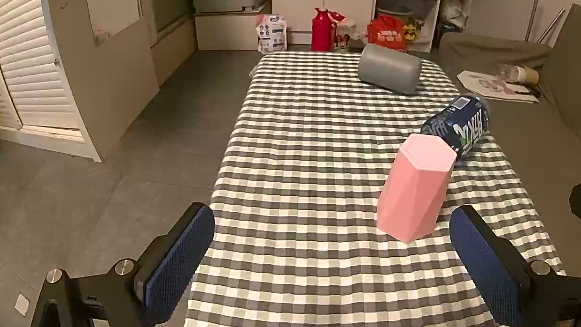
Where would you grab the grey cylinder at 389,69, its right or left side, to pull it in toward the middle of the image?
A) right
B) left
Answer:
B
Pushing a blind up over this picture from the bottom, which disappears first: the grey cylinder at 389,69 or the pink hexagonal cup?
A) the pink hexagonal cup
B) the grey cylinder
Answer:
A
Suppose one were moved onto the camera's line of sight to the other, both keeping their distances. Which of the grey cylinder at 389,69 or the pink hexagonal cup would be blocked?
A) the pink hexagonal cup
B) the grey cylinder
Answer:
B
